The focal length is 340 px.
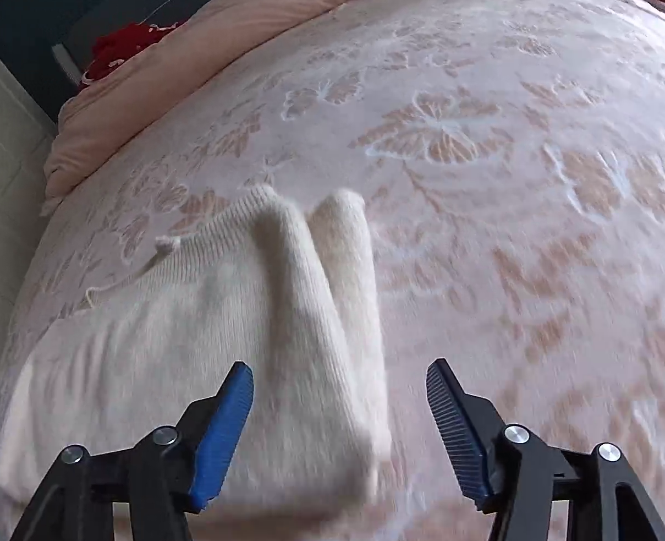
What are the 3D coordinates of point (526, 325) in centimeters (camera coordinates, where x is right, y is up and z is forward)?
(11.0, -3.1, 17.0)

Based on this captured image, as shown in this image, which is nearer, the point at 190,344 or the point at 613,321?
the point at 613,321

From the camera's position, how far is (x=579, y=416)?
5.08 inches

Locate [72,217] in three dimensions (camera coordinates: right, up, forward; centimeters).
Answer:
(-66.7, 14.2, 68.2)

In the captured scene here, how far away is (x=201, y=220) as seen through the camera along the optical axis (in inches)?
14.38

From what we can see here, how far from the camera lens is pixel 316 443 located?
14.9cm

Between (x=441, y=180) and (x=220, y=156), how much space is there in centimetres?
31.9

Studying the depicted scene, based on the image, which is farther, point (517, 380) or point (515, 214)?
point (515, 214)

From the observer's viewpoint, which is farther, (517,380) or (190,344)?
(190,344)

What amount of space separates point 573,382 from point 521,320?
0.048 meters

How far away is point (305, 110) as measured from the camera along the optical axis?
0.421 m

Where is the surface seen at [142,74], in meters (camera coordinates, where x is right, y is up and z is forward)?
(-0.544, 0.563, 0.742)

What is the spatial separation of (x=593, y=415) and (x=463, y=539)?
92 mm

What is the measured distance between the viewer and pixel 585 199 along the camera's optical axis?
197mm

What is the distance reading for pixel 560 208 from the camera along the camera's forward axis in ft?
0.661

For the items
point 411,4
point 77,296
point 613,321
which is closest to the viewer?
point 613,321

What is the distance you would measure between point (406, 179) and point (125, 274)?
0.354 meters

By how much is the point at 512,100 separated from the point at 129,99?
94.7cm

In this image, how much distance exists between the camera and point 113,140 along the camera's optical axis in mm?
802

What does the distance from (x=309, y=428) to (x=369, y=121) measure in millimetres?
313

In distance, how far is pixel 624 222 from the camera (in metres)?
0.174

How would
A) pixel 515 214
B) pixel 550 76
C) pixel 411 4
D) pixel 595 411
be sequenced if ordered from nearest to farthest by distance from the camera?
pixel 595 411, pixel 515 214, pixel 550 76, pixel 411 4

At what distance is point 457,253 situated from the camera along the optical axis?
0.216 meters
